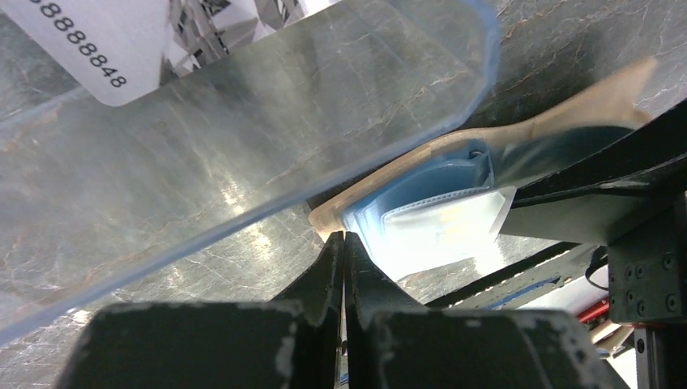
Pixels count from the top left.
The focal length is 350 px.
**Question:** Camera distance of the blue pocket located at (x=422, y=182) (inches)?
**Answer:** 5.9 in

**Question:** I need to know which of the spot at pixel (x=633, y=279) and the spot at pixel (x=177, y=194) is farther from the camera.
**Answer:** the spot at pixel (x=633, y=279)

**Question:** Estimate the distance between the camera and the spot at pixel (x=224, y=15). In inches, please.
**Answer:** 2.5 in

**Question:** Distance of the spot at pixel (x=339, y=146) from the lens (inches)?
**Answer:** 5.1 in

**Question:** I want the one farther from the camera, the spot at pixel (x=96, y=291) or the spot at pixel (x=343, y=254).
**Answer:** the spot at pixel (x=96, y=291)

